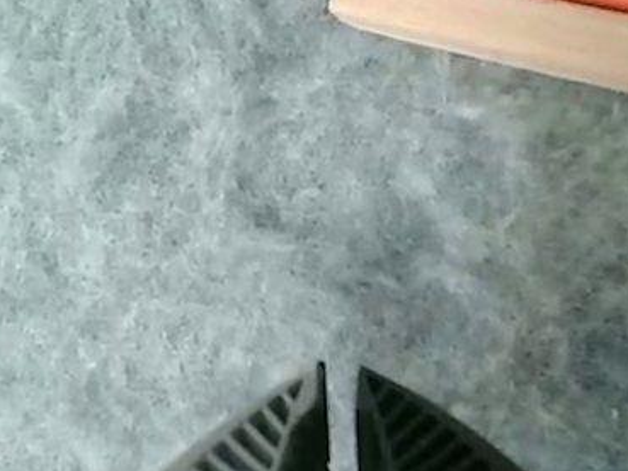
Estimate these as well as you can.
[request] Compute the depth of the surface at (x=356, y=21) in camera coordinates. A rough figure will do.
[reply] 15 cm
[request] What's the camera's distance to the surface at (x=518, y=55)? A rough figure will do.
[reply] 13 cm
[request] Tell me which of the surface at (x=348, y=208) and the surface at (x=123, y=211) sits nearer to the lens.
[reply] The surface at (x=348, y=208)
